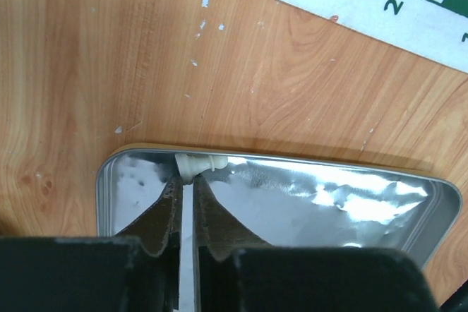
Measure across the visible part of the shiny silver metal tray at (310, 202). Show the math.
Physical span ≈ 19.4 cm
Edge pixels: (97, 187), (453, 221)
Span in pixels = √((453 - 97)² + (221 - 187)²) = 358 px
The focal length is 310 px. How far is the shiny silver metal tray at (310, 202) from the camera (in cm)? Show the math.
Distance = focal length × physical span / span in pixels = 310 × 19.4 / 358 = 16.8 cm
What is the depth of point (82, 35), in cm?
12.4
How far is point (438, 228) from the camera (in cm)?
17.1
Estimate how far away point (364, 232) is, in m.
0.18
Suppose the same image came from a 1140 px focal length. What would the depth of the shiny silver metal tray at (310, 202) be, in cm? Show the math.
Distance = focal length × physical span / span in pixels = 1140 × 19.4 / 358 = 61.8 cm
